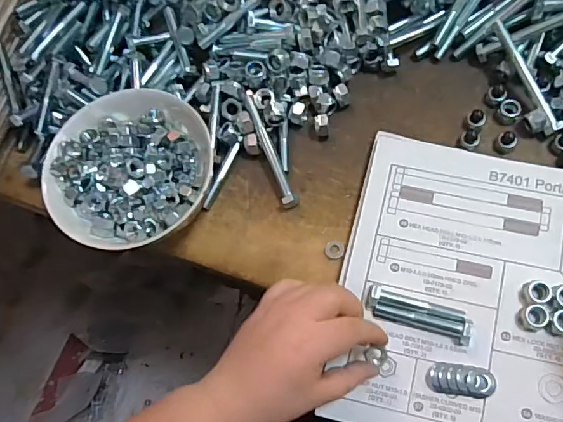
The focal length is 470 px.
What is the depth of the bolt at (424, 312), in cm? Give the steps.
Edge pixels: (365, 298), (470, 331)
True span ~ 8.1 cm
Span in pixels = sqrt((470 - 365)**2 + (331 - 298)**2) = 110 px
Depth = focal length * true span / span in pixels = 470 * 8.1 / 110 = 34.6 cm
